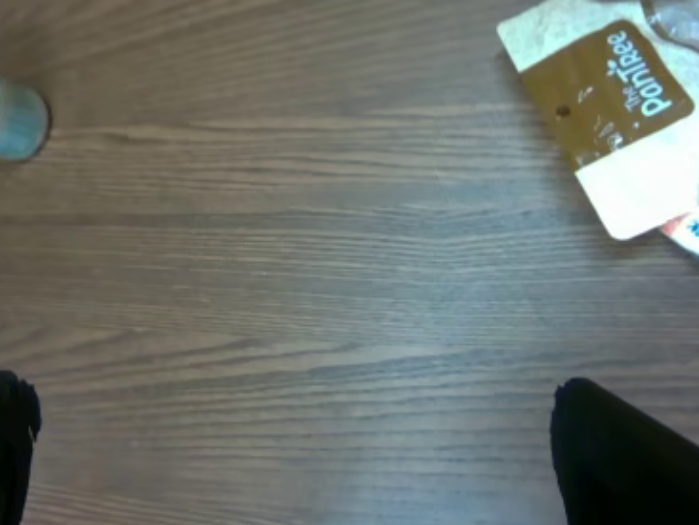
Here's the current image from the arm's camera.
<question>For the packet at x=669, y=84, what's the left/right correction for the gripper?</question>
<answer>Something like 18.6cm to the right.</answer>
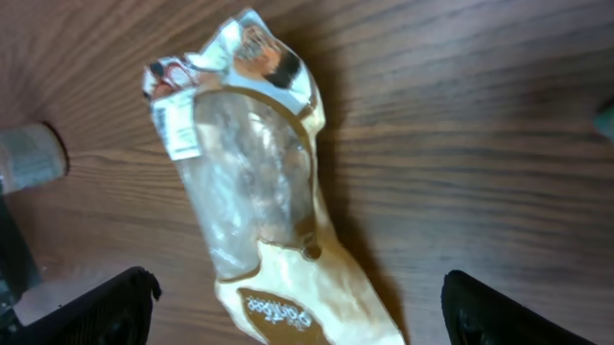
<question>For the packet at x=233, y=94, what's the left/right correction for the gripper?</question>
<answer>Something like 3.5cm to the left.</answer>
